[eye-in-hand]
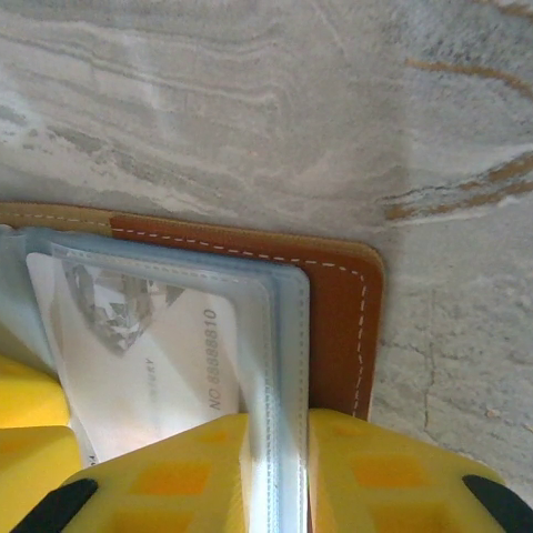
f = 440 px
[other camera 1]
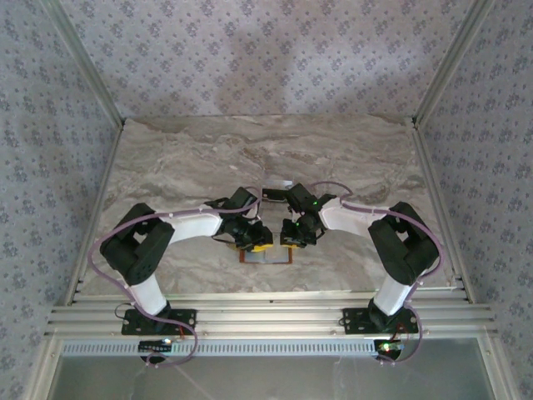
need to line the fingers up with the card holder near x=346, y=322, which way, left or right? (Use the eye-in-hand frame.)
right

